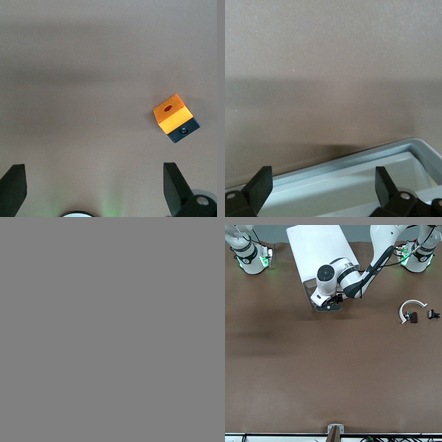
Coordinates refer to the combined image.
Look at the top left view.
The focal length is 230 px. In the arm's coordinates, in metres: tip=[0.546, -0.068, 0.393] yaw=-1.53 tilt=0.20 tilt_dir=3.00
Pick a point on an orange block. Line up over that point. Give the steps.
Orange block: at (174, 117)
Going straight down, the gripper lands at: (109, 54)
Error right in the picture ~ 0.142 m
Error up in the picture ~ -0.126 m
Picture right, in the arm's axes = (cos(yaw), sin(yaw)) = (cos(-1.53), sin(-1.53)) = (0.041, -0.999)
Picture up, in the arm's axes = (-sin(yaw), cos(yaw)) = (0.999, 0.041)
Move = error right * picture right + error up * picture up = 0.142 * (0.041, -0.999) + (-0.126) * (0.999, 0.041) = (-0.120, -0.147) m
Target = tip + move = (0.546, -0.068) + (-0.120, -0.147) = (0.426, -0.215) m
Length of the move = sqrt((-0.120)**2 + (-0.147)**2) = 0.190 m
Already lined up (within 0.02 m)? 0.190 >= 0.02, so no
